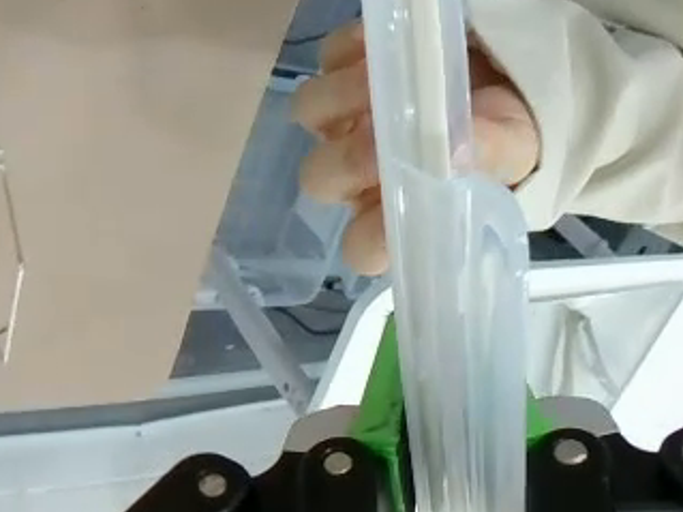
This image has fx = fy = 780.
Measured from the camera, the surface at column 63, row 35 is 38.6 cm away.
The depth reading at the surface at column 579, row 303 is 95.6 cm.
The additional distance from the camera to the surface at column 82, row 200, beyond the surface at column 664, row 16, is 9.2 cm.
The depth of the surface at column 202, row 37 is 42.4 cm.
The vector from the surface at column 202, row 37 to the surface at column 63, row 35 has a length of 8.0 cm.
